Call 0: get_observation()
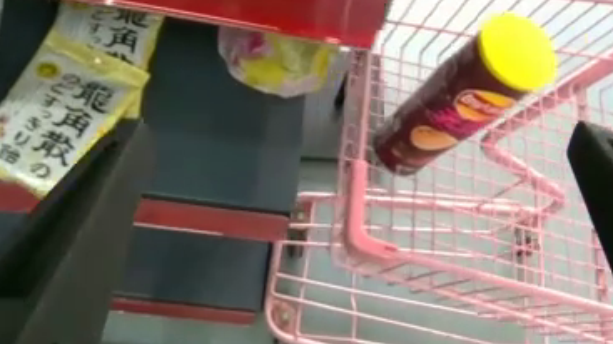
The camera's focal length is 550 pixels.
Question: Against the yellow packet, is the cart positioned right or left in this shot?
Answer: Right

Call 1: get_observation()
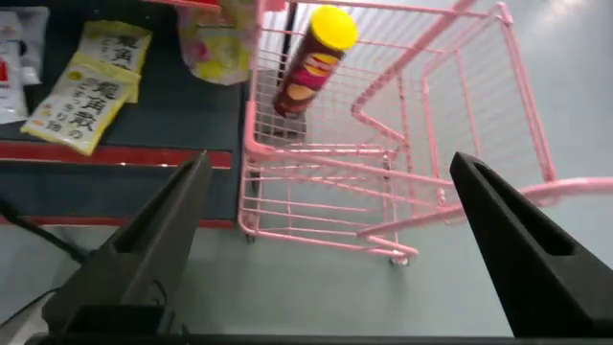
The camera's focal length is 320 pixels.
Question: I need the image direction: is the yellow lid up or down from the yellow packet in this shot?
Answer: Up

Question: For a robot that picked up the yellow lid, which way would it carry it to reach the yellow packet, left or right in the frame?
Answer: Left

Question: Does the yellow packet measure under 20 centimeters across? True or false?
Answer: True

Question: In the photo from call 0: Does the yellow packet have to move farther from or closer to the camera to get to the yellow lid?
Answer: Closer

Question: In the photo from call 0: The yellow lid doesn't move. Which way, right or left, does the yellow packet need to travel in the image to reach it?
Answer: Right

